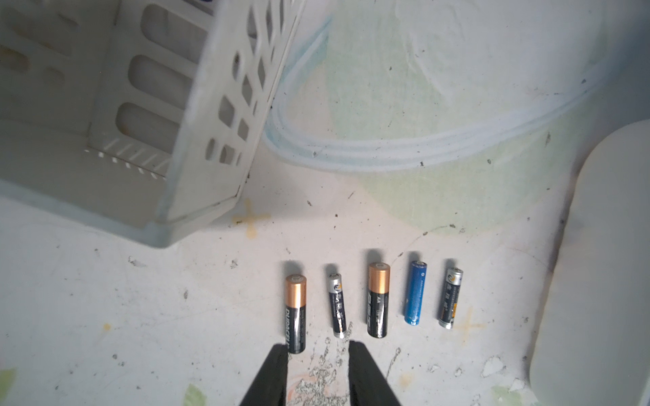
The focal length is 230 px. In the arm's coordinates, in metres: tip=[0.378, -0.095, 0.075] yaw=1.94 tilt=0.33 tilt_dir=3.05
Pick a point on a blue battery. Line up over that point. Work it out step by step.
Blue battery: at (418, 267)
Going straight down, the gripper lands at: (307, 279)
Error right in the picture ≈ 0.076 m
Error up in the picture ≈ 0.004 m
Picture right, in the arm's axes = (cos(yaw), sin(yaw)) = (cos(1.94), sin(1.94)) = (-0.361, 0.933)
Picture up, in the arm's axes = (-sin(yaw), cos(yaw)) = (-0.933, -0.361)
Move = error right × picture right + error up × picture up = 0.076 × (-0.361, 0.933) + 0.004 × (-0.933, -0.361) = (-0.031, 0.069) m
New position = tip + move = (0.378, -0.095) + (-0.031, 0.069) = (0.347, -0.026) m
Length of the move = √((-0.031)² + 0.069²) = 0.076 m
Lined up before the move (within 0.02 m)? 0.076 ≥ 0.02, so no
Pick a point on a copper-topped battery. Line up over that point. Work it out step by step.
Copper-topped battery: at (377, 268)
Going straight down, the gripper lands at: (307, 279)
Error right in the picture ≈ 0.046 m
Error up in the picture ≈ 0.006 m
Picture right, in the arm's axes = (cos(yaw), sin(yaw)) = (cos(1.94), sin(1.94)) = (-0.361, 0.933)
Picture up, in the arm's axes = (-sin(yaw), cos(yaw)) = (-0.933, -0.361)
Move = error right × picture right + error up × picture up = 0.046 × (-0.361, 0.933) + 0.006 × (-0.933, -0.361) = (-0.022, 0.041) m
New position = tip + move = (0.378, -0.095) + (-0.022, 0.041) = (0.356, -0.054) m
Length of the move = √((-0.022)² + 0.041²) = 0.047 m
Lined up before the move (within 0.02 m)? 0.047 ≥ 0.02, so no
